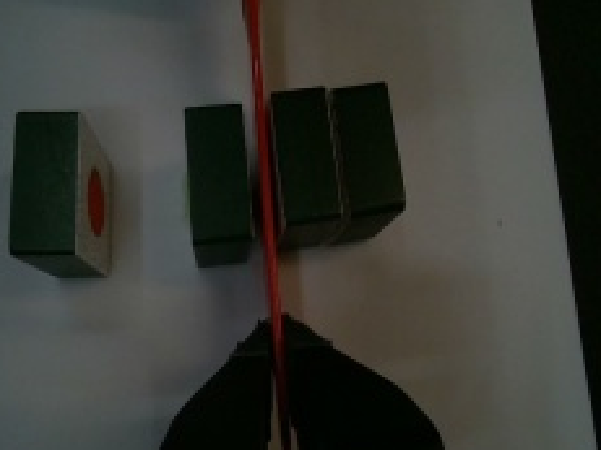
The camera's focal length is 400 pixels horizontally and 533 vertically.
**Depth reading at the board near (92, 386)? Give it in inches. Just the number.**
5.4

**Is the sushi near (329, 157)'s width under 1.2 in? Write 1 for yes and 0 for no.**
1

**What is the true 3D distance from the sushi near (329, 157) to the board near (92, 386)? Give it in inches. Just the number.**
3.8

